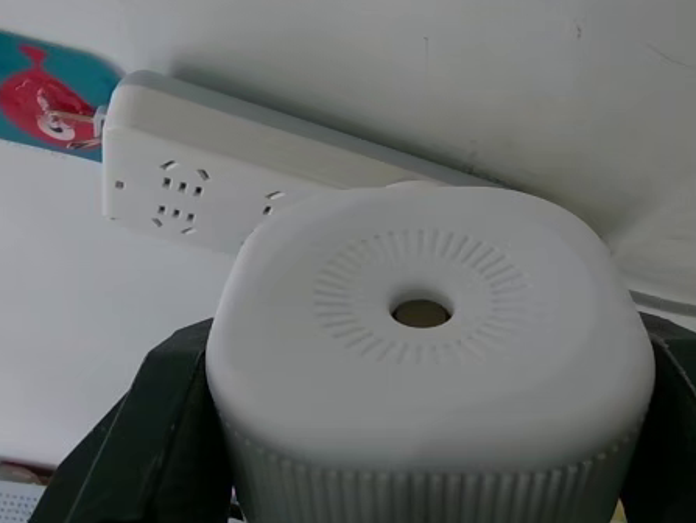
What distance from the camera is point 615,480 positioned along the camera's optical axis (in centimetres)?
7.1

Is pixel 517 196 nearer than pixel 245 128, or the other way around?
pixel 517 196

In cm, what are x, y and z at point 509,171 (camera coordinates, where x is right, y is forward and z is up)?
(6.7, 25.0, 3.7)

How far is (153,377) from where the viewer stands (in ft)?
0.247

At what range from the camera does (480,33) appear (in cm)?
19.4

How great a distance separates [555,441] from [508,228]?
3.5cm

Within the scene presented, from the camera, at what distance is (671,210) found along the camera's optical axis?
0.856 ft

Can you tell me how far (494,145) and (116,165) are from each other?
5.70 inches

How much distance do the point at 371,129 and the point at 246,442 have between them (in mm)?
187

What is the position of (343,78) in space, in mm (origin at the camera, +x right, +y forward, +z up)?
(-2, 219, 66)

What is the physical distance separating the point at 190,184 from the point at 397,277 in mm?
168

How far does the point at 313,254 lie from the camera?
0.087 meters

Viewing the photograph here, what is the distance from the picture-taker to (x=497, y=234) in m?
0.089

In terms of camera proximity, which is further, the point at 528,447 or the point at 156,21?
the point at 156,21

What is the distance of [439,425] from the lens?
0.209ft

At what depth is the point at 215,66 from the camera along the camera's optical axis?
8.69 inches

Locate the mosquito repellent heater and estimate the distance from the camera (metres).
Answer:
(425,403), 0.066 metres

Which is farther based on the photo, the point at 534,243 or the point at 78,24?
the point at 78,24
